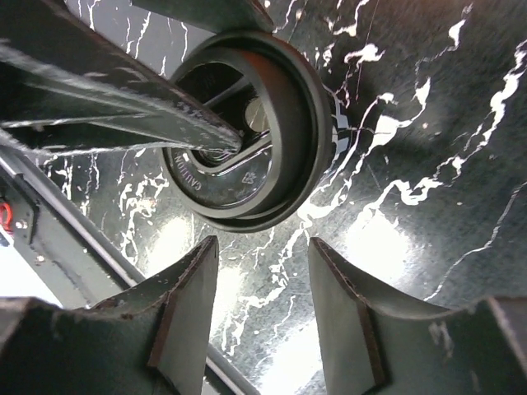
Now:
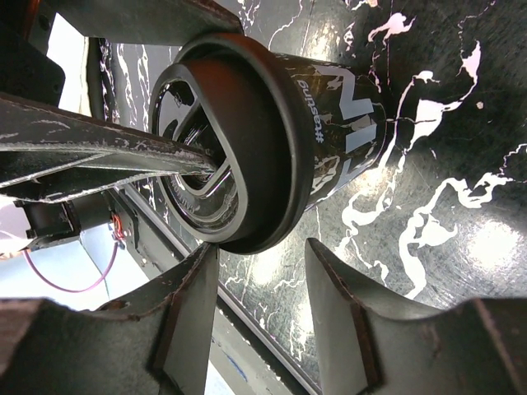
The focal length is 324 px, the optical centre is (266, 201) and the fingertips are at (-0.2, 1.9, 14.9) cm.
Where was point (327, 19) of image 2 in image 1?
[309, 36]
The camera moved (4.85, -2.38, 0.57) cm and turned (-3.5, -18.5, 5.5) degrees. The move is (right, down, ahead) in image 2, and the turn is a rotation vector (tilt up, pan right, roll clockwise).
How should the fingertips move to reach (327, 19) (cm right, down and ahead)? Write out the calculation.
Same point in image 1: (309, 36)
Lens distortion: small
With the camera's turn undone = (309, 36) rotated by (3.5, 18.5, -5.5) degrees = (408, -17)
Parallax in x = 408 - 327 = 81 px
Pixels from centre = 408 - 266 = 142 px
Depth = (focal length * move right - pixels from centre * move ahead) / parallax = (324 * 4.85 - 142 * 0.57) / 81 = (1571.4 - 80.94) / 81 = 1490.46 / 81 = 18.4 cm
Right of the camera ~ 3.5 cm
Down from the camera ~ -10.5 cm
Offset = (right, down, depth) - fingertips = (3.5, -10.5, 18.4) - (-0.2, 1.9, 14.9) = (3.7, -12.4, 3.5) cm
Between the fingers? no
